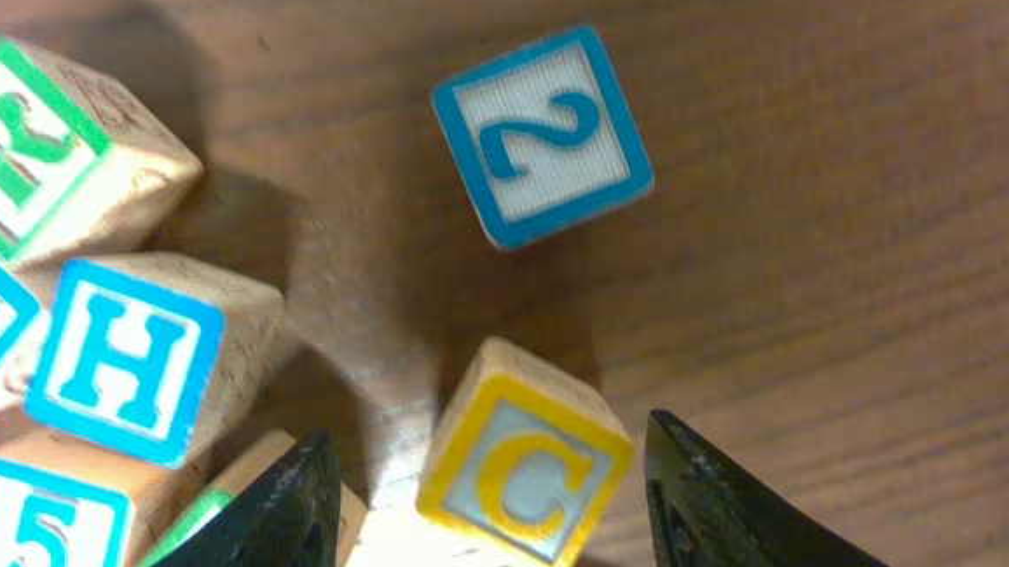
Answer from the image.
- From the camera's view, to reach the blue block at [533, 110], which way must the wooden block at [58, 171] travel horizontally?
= right
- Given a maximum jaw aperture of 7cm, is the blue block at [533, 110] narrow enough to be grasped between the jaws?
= yep
